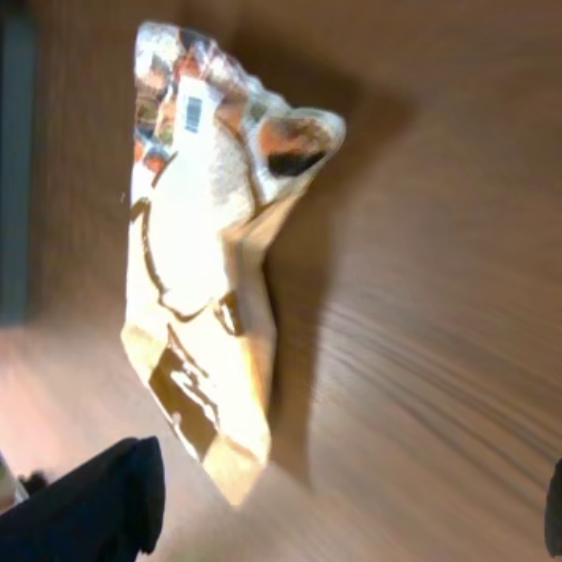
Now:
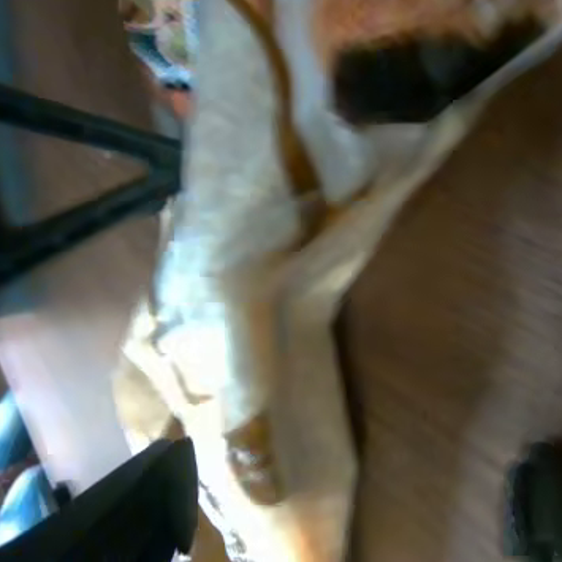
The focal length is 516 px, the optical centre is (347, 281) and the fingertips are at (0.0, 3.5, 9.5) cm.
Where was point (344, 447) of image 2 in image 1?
[268, 318]
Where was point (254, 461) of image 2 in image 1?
[230, 313]
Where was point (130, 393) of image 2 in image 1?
[135, 341]
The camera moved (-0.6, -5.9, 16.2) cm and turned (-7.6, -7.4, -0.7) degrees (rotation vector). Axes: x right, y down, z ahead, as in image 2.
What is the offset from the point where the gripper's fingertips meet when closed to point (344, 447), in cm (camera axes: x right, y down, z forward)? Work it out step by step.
Same point in image 1: (268, 318)
Lens distortion: small
Corrected for the turn = (268, 318) rotated by (7.6, 7.4, 0.7) degrees = (335, 249)
Parallax in y = 249 - 447 = -198 px
Pixels from centre = 249 - 281 = -32 px
Depth = (focal length * move down - pixels from centre * move ahead) / parallax = (516 * (-5.9) - (-32) * 16.2) / (-198) = (-3044.4 - (-518.4)) / (-198) = -2526 / (-198) = 12.8 cm
Right of the camera = (x - centre x) * depth / focal length = (344 - 347) * 12.8 / 516 = -0.1 cm
Down from the camera = (y - centre y) * depth / focal length = (447 - 281) * 12.8 / 516 = 4.1 cm
Offset = (right, down, depth) - fingertips = (-0.1, 4.1, 12.8) - (0.0, 3.5, 9.5) = (-0.1, 0.6, 3.3) cm
Would closing now pinch that exact spot? no
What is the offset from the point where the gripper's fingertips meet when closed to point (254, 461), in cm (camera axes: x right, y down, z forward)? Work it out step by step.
Same point in image 1: (230, 313)
Lens distortion: small
Corrected for the turn = (230, 313) rotated by (7.6, 7.4, 0.7) degrees = (299, 243)
Parallax in y = 243 - 461 = -218 px
Pixels from centre = 243 - 281 = -38 px
Depth = (focal length * move down - pixels from centre * move ahead) / parallax = (516 * (-5.9) - (-38) * 16.2) / (-218) = (-3044.4 - (-615.6)) / (-218) = -2428.8 / (-218) = 11.1 cm
Right of the camera = (x - centre x) * depth / focal length = (254 - 347) * 11.1 / 516 = -2.0 cm
Down from the camera = (y - centre y) * depth / focal length = (461 - 281) * 11.1 / 516 = 3.9 cm
Offset = (right, down, depth) - fingertips = (-2.0, 3.9, 11.1) - (0.0, 3.5, 9.5) = (-2.0, 0.4, 1.6) cm
Would closing now pinch that exact spot? maybe
